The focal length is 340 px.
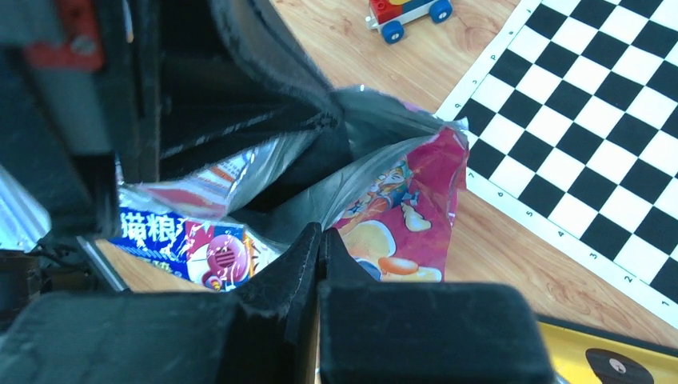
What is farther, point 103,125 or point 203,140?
point 203,140

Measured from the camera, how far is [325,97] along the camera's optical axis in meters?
0.13

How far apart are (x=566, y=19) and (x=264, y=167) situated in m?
0.45

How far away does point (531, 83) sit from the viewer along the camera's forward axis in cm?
40.3

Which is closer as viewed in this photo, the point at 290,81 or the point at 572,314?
the point at 290,81

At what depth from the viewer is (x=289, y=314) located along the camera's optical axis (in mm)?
62

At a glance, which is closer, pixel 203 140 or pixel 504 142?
pixel 203 140

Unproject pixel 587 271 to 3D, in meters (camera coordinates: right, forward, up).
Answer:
(0.265, 0.358, -0.086)

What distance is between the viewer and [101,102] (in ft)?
0.18

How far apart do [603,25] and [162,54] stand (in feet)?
1.67

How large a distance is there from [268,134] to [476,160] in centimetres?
32.8

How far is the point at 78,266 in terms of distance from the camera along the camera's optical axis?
46.8 centimetres

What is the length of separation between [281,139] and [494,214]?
315mm

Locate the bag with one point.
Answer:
(399,208)

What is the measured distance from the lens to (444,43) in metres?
0.44

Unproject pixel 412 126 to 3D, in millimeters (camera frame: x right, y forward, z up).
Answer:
(32, 141, 26)

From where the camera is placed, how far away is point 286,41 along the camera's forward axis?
105 millimetres

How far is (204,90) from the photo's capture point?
0.317ft
